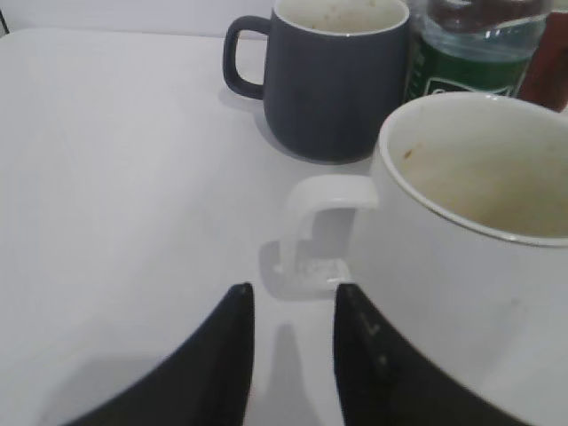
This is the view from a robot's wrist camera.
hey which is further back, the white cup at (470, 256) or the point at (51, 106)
The point at (51, 106) is the more distant one.
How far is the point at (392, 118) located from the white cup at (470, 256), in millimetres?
Looks like 62 mm.
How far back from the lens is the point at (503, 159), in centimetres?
I'd estimate 18.4 cm.
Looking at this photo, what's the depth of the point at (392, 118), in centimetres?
Close to 16.6 cm.
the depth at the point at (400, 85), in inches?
About 10.2 in.
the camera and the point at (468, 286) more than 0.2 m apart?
no
